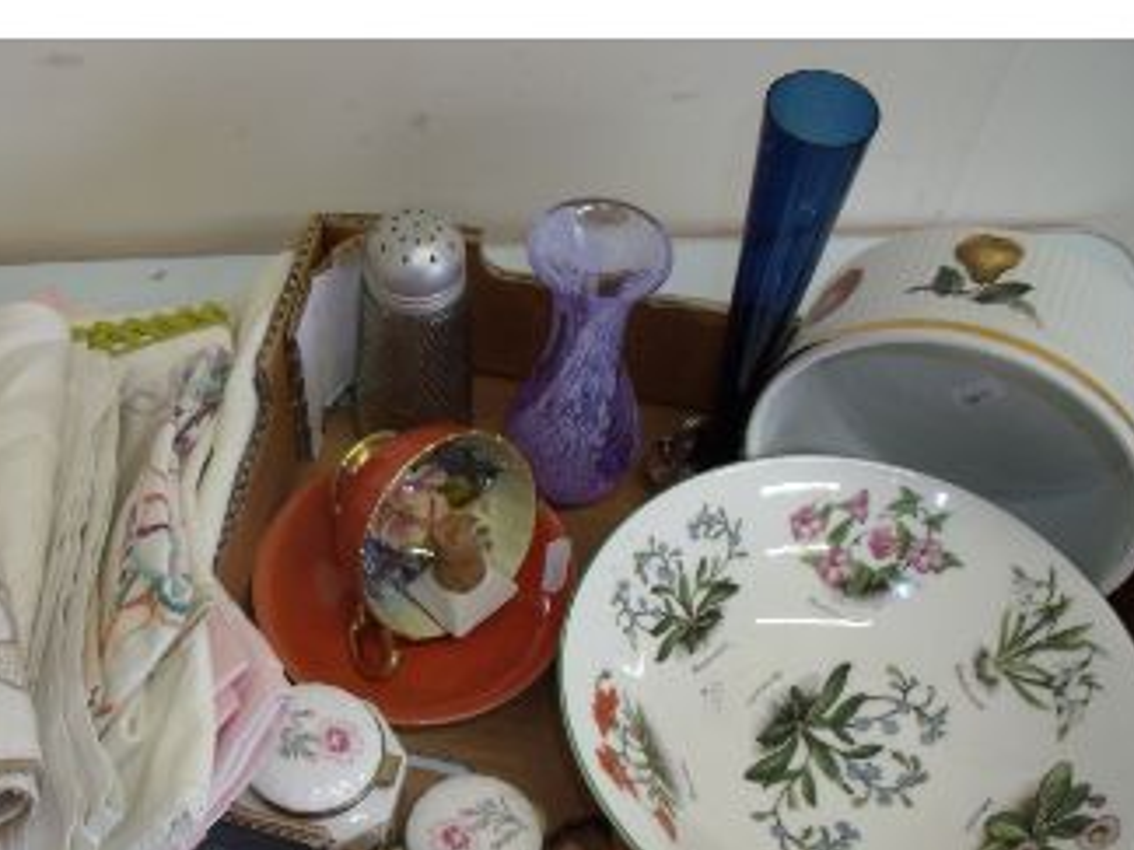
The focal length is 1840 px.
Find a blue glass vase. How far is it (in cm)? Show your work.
Pixel: (785, 232)
Endpoints: (708, 466), (831, 71)
Apparent size = √((831 − 708)² + (466 − 71)²) = 414 px
Physical size ≈ 16.9 cm
Depth = focal length × physical size / apparent size = 1840 × 16.9 / 414 = 75.1 cm
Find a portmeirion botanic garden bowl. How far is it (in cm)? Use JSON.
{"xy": [862, 711], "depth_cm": 80.5}
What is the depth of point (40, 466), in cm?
74.4
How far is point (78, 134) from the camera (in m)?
0.905
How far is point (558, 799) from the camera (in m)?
0.788
